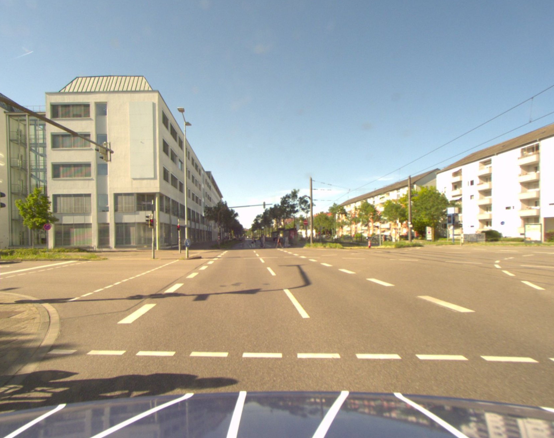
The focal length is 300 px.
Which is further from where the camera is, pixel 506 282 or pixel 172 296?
pixel 506 282

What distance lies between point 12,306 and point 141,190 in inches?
1154

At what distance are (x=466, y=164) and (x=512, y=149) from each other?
10066 mm

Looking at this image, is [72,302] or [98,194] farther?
[98,194]

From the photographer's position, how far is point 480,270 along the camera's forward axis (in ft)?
43.9

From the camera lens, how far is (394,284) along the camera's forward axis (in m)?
10.0

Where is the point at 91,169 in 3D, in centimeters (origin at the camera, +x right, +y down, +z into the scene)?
(-2385, -623, 3633)

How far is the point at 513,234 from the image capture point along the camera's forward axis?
175 ft

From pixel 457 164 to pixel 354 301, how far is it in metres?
71.5

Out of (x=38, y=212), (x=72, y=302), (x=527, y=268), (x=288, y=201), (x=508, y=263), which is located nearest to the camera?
(x=72, y=302)

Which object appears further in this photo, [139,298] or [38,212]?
[38,212]

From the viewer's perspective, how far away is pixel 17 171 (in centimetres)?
3792

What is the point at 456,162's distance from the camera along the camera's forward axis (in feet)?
233

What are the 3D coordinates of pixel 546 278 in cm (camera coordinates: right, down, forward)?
(872, 202, 1093)

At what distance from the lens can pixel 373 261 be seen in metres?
18.1

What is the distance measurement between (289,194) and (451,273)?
132 feet

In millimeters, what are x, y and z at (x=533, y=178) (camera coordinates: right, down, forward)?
(36988, -5625, 49587)

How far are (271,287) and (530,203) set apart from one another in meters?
57.9

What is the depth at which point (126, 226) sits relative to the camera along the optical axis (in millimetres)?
33985

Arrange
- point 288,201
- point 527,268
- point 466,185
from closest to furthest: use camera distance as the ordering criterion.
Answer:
1. point 527,268
2. point 288,201
3. point 466,185

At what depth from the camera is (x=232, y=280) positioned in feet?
35.7

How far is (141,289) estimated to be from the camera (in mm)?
9131

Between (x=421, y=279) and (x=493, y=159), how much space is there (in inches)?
2356
